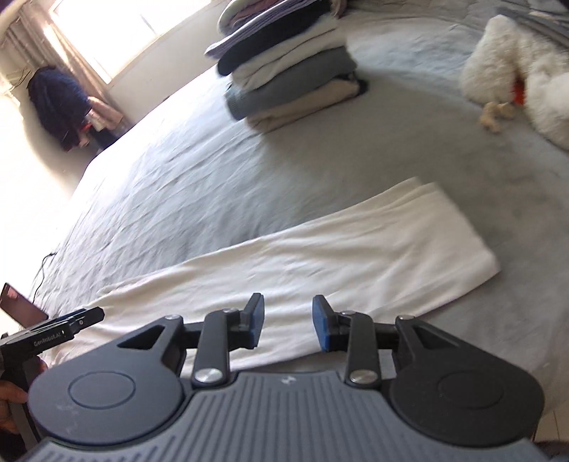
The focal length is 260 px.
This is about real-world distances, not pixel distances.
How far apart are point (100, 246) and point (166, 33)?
7.839 feet

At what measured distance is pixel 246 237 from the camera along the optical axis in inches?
11.17

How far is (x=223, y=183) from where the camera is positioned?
376 millimetres

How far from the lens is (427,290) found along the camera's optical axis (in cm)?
16.0

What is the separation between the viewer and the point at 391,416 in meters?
0.042

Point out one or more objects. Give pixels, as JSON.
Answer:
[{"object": "phone", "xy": [20, 304]}, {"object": "white plush toy", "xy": [519, 68]}]

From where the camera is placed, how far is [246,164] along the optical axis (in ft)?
1.241

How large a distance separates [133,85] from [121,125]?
0.443 metres

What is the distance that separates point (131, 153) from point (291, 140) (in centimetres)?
88.3

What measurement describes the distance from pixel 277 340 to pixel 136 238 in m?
0.369

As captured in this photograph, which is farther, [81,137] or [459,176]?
[81,137]

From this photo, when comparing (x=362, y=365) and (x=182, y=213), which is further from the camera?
(x=182, y=213)

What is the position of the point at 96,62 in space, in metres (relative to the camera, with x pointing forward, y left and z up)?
(1.772, 1.988, 1.822)

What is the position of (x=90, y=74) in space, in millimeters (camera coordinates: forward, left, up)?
(1753, 2008, 1653)

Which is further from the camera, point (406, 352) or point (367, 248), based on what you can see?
point (367, 248)

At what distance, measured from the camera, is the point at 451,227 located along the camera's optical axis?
0.577 ft

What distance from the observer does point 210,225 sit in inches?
13.03

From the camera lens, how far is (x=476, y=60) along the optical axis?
0.211 metres
